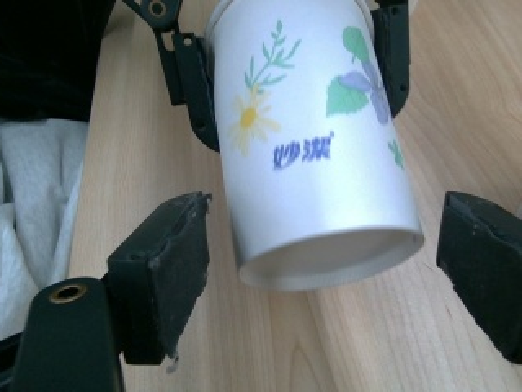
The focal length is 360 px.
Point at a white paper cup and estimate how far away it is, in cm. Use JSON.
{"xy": [320, 195], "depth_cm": 9.1}
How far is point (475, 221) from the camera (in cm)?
8.1
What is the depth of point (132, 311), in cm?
6.6
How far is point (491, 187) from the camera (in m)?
0.219
